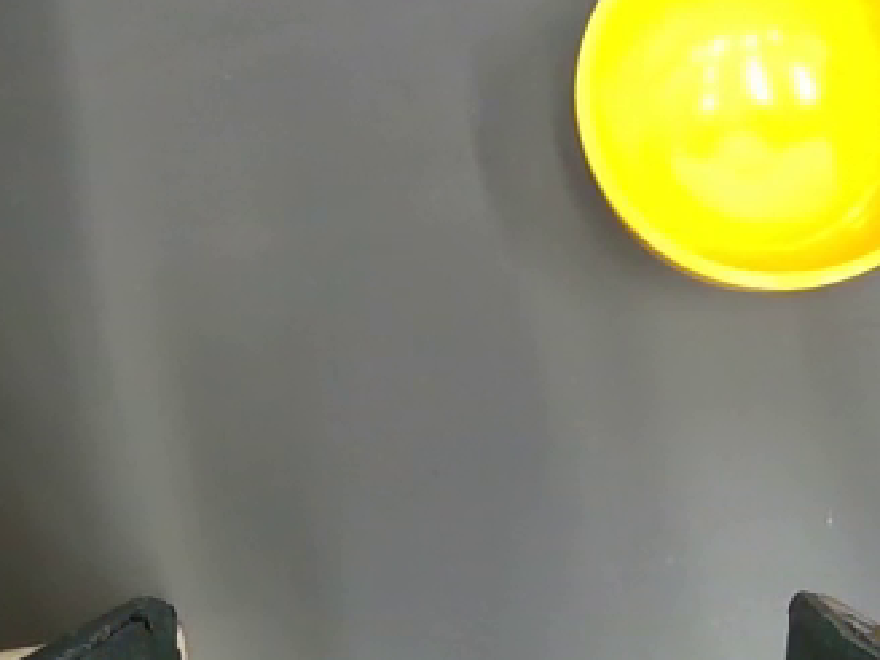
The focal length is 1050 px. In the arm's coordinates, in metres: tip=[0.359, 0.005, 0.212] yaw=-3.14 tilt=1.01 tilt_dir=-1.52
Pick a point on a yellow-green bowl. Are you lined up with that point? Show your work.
Yellow-green bowl: at (782, 68)
Spot straight below the gripper: (531, 625)
Error right in the image ≈ 0.080 m
Error up in the image ≈ 0.169 m
Image right, in the arm's axes = (cos(yaw), sin(yaw)) = (cos(-3.14), sin(-3.14)) = (-1.000, -0.002)
Image up, in the arm's axes = (-sin(yaw), cos(yaw)) = (0.002, -1.000)
Move = error right * image right + error up * image up = 0.080 * (-1.000, -0.002) + 0.169 * (0.002, -1.000) = (-0.080, -0.169) m
New position = tip + move = (0.359, 0.005) + (-0.080, -0.169) = (0.279, -0.164) m
Length of the move = sqrt((-0.080)^2 + (-0.169)^2) = 0.187 m
Lined up (within 0.02 m)? 0.187 >= 0.02, so no
